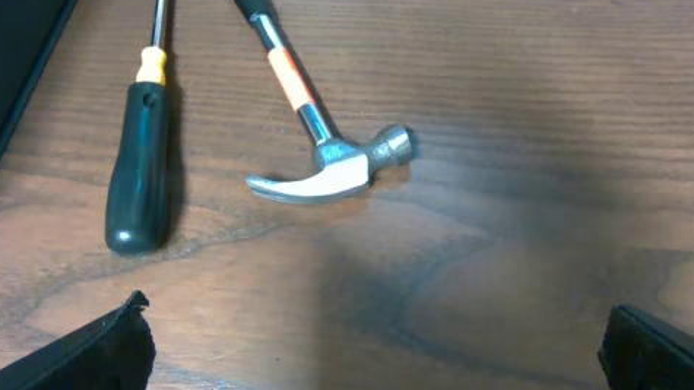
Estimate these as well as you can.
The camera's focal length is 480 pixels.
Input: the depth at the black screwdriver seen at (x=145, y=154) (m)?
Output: Along the camera's viewing axis, the black screwdriver seen at (x=145, y=154) is 0.195 m out.
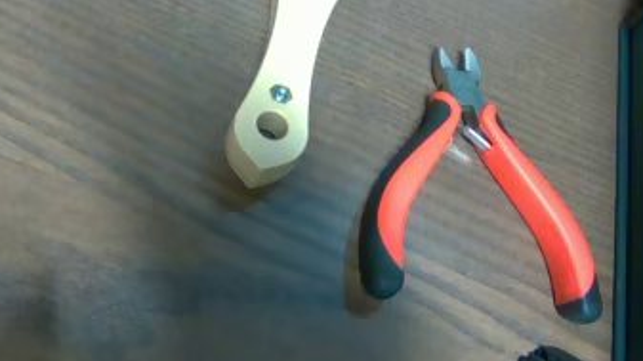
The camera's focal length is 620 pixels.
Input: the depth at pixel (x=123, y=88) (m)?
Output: Along the camera's viewing axis, pixel (x=123, y=88) is 0.204 m out.
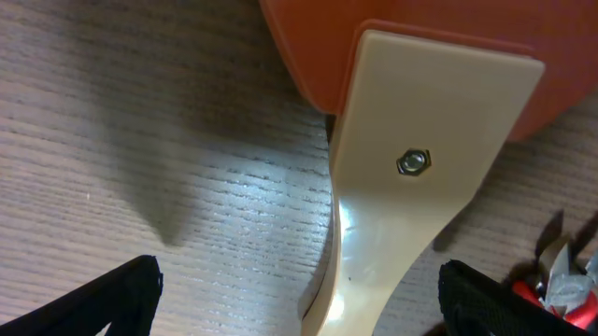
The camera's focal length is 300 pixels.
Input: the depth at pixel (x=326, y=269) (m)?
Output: Along the camera's viewing axis, pixel (x=326, y=269) is 0.106 m out.
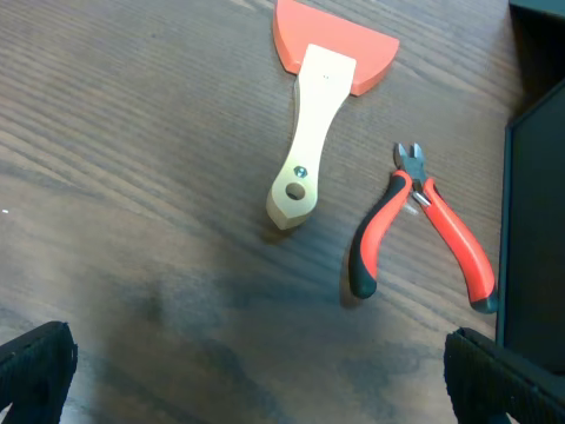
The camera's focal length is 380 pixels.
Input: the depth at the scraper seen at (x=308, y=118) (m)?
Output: Along the camera's viewing axis, the scraper seen at (x=308, y=118) is 0.222 m out.
